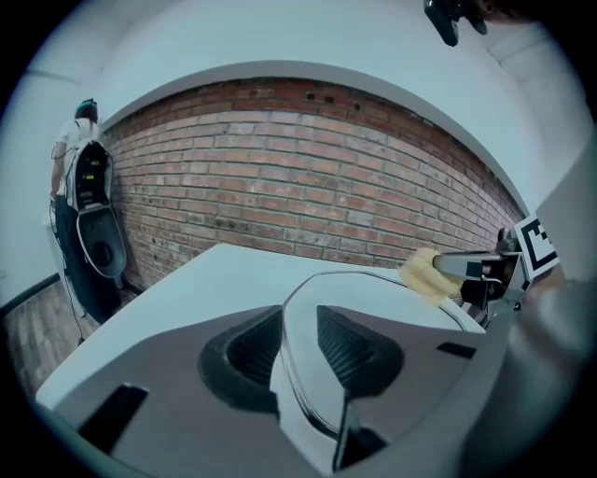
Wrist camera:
Q: Who is nearer to the camera, the spot at pixel (324,225) or the spot at pixel (222,250)?
A: The spot at pixel (222,250) is closest.
Q: Who is nearer to the camera, the spot at pixel (225,304) or the spot at pixel (193,218)?
A: The spot at pixel (225,304) is closest.
Q: Who is nearer to the camera, the spot at pixel (270,341) or the spot at pixel (411,189)?
A: The spot at pixel (270,341) is closest.
Q: Quick one: depth of the spot at pixel (384,227)?
A: Close to 55.3 cm.
